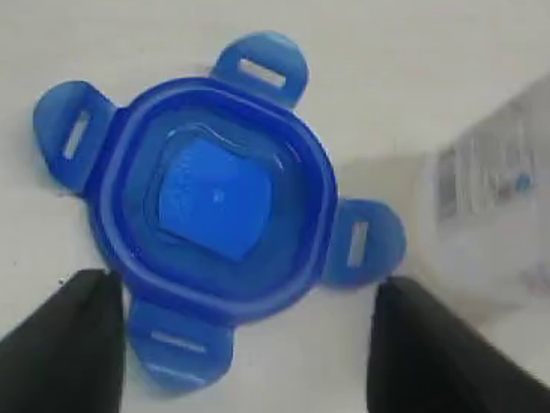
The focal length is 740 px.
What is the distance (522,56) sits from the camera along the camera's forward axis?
1.126 feet

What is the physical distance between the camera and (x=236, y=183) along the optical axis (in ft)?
0.839

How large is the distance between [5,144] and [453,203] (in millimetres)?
150

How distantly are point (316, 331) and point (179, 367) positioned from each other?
0.050 meters

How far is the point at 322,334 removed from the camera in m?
0.251

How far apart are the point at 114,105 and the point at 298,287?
0.088m

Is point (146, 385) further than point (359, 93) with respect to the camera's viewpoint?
No

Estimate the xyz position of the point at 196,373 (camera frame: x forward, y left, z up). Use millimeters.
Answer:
(228, 24, -50)

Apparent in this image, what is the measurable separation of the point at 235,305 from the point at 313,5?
13.9cm

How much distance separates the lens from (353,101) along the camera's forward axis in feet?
0.972

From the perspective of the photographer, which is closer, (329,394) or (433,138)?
(329,394)

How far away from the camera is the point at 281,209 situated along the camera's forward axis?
0.258m

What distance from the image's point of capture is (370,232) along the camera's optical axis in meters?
0.268

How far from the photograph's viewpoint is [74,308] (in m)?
0.098

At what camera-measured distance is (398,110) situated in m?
0.303

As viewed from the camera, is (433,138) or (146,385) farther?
(433,138)

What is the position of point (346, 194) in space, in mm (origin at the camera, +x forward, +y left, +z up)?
(277, -27, 5)

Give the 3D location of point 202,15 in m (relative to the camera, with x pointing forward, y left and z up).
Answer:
(0.284, 0.028, 0.074)

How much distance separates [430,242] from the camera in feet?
0.917

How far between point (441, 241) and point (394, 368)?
172 mm

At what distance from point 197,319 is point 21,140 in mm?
81
